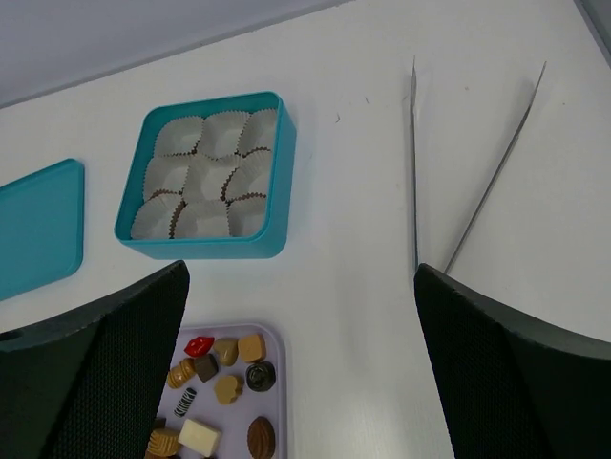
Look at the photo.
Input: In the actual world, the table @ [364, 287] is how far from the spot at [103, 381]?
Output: Approx. 30.2 cm
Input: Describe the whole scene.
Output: A white surface holds an open teal box with nine pale paper cups inside, and a flat teal piece lies to its left. Near the bottom, a light purple tray carries assorted small pieces that look like chocolates, in brown, tan, cream and red. Two thin pointed prongs extend across the right side, and dark shapes that look like parts of the gripper fill the lower corners.
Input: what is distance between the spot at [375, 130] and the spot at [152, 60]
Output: Approx. 40.2 cm
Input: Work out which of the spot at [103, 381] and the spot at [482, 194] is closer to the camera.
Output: The spot at [103, 381]
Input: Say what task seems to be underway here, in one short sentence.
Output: Chocolates seem to be getting packed into a box.
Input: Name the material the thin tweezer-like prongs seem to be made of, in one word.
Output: Metal
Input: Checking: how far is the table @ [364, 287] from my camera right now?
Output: Approx. 37.1 cm
